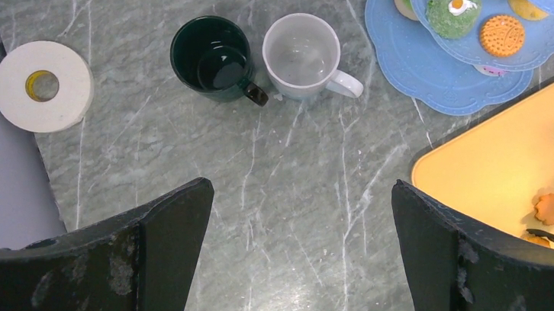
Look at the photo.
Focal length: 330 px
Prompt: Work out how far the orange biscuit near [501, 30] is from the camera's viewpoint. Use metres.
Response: ~0.360 m

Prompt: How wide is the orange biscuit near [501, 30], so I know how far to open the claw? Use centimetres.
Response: ~4.9 cm

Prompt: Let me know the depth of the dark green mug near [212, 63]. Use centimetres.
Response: ~44.3 cm

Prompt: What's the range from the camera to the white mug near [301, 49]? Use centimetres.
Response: ~43.6 cm

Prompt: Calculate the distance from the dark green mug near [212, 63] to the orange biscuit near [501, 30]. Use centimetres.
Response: ~35.4 cm

